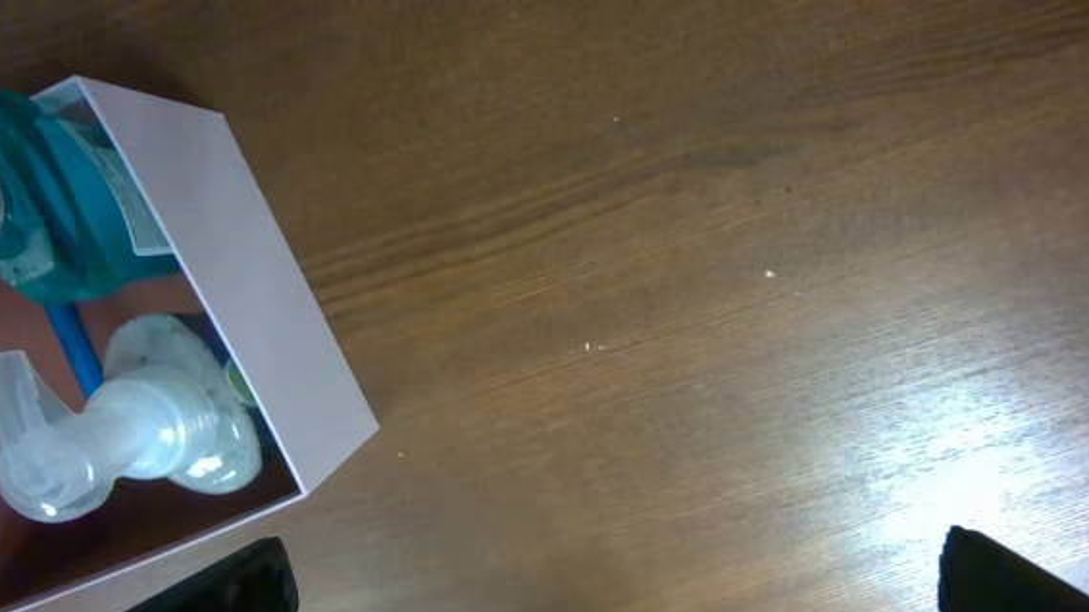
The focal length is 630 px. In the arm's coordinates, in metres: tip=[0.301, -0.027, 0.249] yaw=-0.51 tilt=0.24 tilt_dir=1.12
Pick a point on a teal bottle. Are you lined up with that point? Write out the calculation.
Teal bottle: at (74, 241)
Spot straight below the gripper: (602, 319)
Error right in the image ~ -0.191 m
Error up in the image ~ 0.046 m
Image right, in the arm's axes = (cos(yaw), sin(yaw)) = (cos(-0.51), sin(-0.51)) = (0.873, -0.488)
Image up, in the arm's axes = (-sin(yaw), cos(yaw)) = (0.488, 0.873)
Move = error right * image right + error up * image up = -0.191 * (0.873, -0.488) + 0.046 * (0.488, 0.873) = (-0.144, 0.133) m
New position = tip + move = (0.301, -0.027) + (-0.144, 0.133) = (0.157, 0.106) m
Length of the move = sqrt((-0.144)**2 + 0.133**2) = 0.196 m
Lined up (within 0.02 m)? 0.196 >= 0.02, so no
